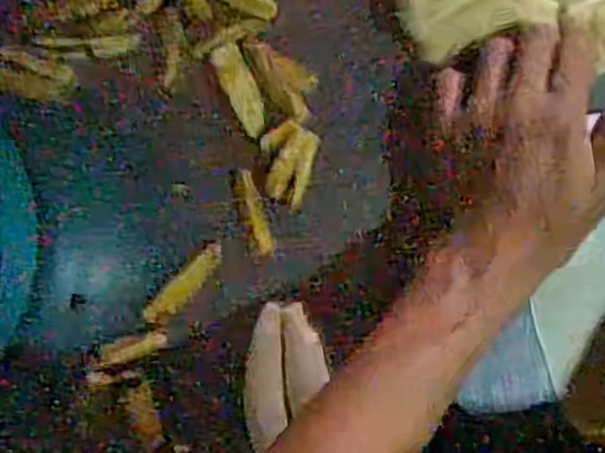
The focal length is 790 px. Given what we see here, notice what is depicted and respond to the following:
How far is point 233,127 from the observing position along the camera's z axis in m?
0.47

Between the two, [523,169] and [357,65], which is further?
[357,65]

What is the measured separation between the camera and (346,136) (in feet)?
1.51

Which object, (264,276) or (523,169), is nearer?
(523,169)

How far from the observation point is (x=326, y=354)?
44.3cm

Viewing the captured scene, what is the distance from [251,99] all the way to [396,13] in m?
0.10

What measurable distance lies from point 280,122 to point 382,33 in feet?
0.25

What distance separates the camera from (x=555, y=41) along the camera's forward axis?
0.41m

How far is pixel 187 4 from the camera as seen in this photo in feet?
1.55

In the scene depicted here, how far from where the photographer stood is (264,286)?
46.3cm

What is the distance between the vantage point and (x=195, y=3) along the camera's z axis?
0.47 meters

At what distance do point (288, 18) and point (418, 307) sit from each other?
186 mm

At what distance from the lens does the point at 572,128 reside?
40.4cm

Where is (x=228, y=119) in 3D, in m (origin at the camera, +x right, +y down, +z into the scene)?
(-0.044, -0.063, 0.470)

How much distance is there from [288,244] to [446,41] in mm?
145

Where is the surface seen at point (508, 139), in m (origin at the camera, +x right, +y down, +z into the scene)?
(0.107, -0.045, 0.413)

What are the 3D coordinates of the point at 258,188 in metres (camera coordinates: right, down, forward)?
(-0.026, -0.022, 0.469)

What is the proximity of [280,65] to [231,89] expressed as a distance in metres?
0.03

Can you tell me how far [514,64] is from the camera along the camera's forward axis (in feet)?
1.37

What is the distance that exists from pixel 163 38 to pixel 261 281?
154mm
